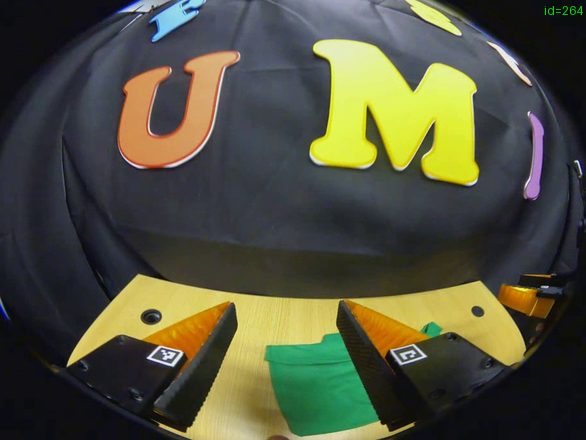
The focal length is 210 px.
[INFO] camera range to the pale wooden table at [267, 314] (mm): 425
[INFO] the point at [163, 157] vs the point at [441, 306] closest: point at [163, 157]
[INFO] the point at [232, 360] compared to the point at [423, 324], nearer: point at [232, 360]
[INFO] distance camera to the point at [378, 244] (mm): 358
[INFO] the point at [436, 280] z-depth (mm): 441
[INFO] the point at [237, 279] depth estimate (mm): 435
